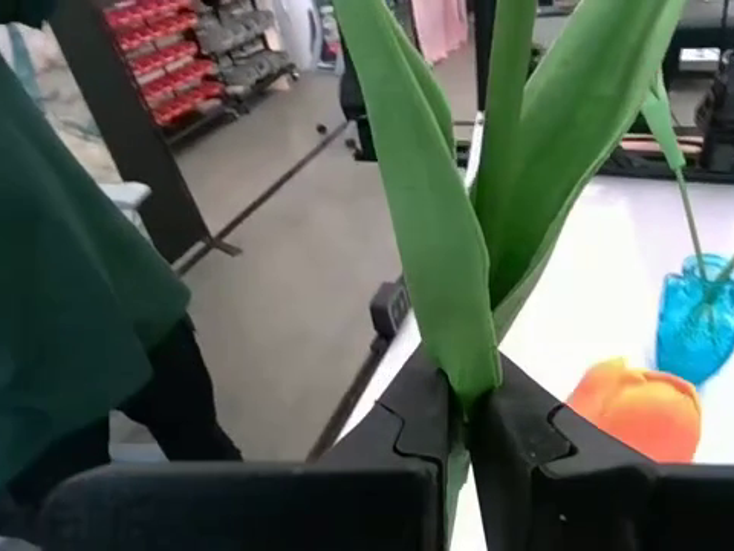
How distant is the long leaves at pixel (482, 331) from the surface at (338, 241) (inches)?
Looks like 96.4 inches.
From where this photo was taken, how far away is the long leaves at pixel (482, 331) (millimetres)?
The camera is 81 millimetres from the long leaves at pixel (482, 331).
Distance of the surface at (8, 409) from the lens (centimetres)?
That's 60.3 centimetres.
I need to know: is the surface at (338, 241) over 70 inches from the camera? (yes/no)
Yes
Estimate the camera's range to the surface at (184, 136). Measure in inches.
Somewhere near 162.7 inches.
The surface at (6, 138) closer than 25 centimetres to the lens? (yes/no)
No
